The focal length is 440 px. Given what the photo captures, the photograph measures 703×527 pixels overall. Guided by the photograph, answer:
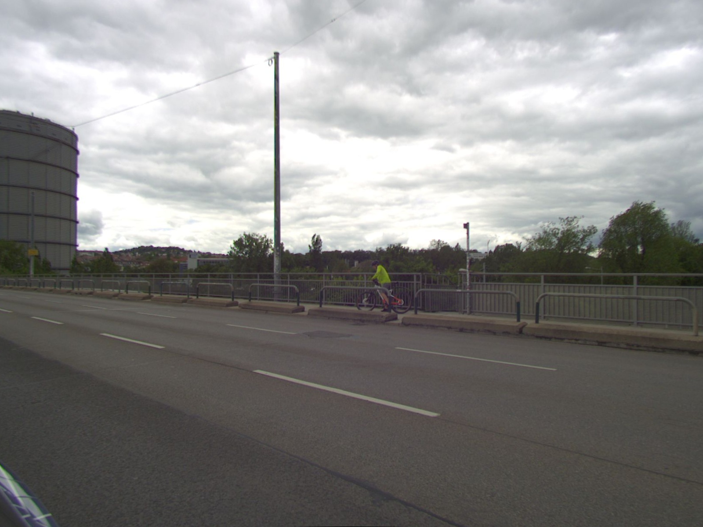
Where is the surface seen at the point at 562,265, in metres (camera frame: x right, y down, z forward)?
(26.55, 0.23, 54.91)

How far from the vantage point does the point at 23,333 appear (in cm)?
1017

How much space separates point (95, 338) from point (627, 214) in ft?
203

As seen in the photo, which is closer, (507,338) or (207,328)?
(507,338)

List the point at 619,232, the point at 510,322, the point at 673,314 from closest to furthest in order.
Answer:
the point at 673,314 < the point at 510,322 < the point at 619,232

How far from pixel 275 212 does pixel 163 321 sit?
9.27 meters

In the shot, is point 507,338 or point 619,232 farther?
point 619,232

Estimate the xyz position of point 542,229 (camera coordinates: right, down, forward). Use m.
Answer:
(22.91, -3.98, 52.46)

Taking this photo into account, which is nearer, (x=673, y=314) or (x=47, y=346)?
(x=47, y=346)

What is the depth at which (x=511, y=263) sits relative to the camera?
53.9m

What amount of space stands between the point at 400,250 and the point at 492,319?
18.2m

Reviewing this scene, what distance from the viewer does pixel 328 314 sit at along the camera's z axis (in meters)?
14.0

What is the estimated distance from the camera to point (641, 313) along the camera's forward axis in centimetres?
1097

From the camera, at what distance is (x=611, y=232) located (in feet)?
184

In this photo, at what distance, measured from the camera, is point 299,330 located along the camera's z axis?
1138 cm

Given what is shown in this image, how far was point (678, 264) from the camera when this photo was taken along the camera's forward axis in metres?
52.6

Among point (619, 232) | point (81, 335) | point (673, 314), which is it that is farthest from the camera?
point (619, 232)

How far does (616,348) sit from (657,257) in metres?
55.0

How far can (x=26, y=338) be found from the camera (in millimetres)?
9406

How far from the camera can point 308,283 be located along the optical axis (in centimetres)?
2061

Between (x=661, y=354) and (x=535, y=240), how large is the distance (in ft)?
157

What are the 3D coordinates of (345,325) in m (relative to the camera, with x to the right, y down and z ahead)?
(-0.18, 1.73, 12.57)

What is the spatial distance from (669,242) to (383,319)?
55.2m
